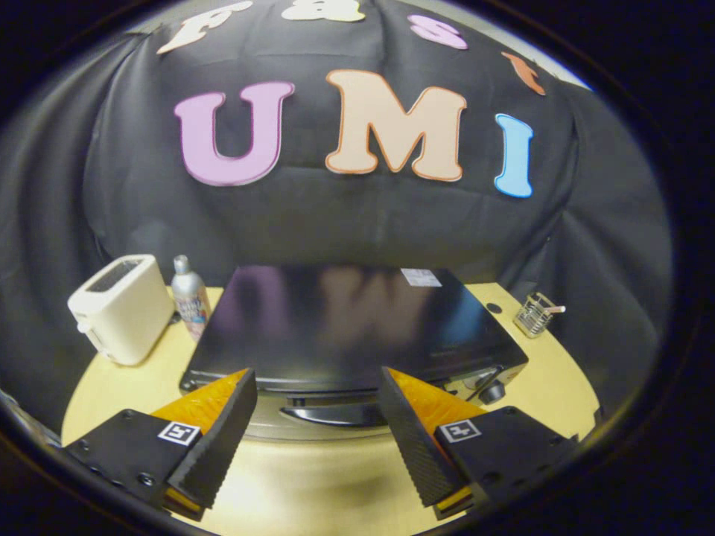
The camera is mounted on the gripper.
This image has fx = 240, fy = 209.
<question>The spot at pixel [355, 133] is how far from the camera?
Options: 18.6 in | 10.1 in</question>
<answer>18.6 in</answer>
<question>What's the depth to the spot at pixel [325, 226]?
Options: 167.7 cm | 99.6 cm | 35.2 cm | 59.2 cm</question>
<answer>59.2 cm</answer>
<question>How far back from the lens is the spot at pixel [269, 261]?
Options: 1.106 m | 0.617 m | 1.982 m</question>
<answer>0.617 m</answer>
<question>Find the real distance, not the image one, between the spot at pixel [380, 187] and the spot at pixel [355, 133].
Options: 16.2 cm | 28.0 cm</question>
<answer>16.2 cm</answer>
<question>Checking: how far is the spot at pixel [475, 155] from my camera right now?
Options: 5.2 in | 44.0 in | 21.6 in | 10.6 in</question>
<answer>21.6 in</answer>
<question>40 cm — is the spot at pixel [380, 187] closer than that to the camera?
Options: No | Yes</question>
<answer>No</answer>
